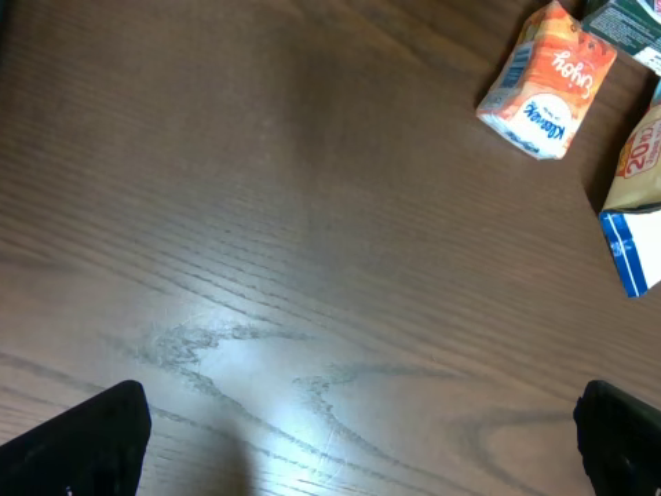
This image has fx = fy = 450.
What depth does the camera see pixel column 322, row 431 at? In centimeters, please.
29.5 centimetres.

Find how much deeper pixel column 583, row 214 is than pixel column 79, row 54 in this image. In centimeters, please.
3.8 centimetres.

Find the depth of pixel column 282, row 223. In centimeters, please.
27.3 centimetres.

i need the depth for pixel column 130, row 291
In centimeters, please.
27.1 centimetres.

Compute the depth of pixel column 68, row 403 in camera coordinates. In centimeters, please.
27.8 centimetres.

depth from camera for pixel column 654, row 33
In centimeters, please.
23.2 centimetres.

